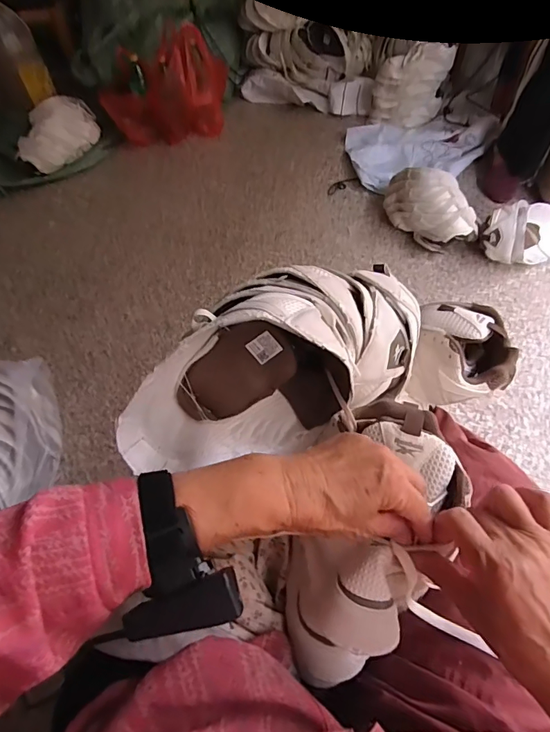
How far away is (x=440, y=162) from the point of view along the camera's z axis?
1.321 meters

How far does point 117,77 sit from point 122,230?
542mm

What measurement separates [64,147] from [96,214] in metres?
0.272

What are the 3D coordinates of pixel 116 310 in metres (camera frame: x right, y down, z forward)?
(-0.393, -0.138, 1.079)

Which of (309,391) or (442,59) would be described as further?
(442,59)

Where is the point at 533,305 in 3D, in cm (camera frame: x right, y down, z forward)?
(61.5, -14.4, 103.6)

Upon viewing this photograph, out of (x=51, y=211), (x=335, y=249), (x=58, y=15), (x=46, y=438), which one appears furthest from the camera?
(x=58, y=15)

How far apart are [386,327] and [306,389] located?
10.4cm

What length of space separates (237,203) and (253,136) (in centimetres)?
37.8

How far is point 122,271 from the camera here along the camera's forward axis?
116.8 cm

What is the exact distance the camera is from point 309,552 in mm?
378

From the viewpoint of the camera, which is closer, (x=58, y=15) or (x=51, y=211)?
(x=51, y=211)

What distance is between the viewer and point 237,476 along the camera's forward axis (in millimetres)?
282

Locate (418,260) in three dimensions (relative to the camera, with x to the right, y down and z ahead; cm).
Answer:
(37.5, -27.5, 113.3)

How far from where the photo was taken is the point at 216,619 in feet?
0.884

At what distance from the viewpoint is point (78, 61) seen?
1429 mm

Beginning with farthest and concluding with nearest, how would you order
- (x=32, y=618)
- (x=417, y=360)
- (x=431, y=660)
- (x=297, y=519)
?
(x=417, y=360)
(x=431, y=660)
(x=297, y=519)
(x=32, y=618)

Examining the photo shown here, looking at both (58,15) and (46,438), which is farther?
(58,15)

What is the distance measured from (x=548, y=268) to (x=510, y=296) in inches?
5.72

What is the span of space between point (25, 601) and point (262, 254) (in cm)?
104.7

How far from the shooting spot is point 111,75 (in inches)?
55.21

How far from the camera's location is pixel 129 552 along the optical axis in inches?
9.65

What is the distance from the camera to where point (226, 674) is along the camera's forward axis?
312mm
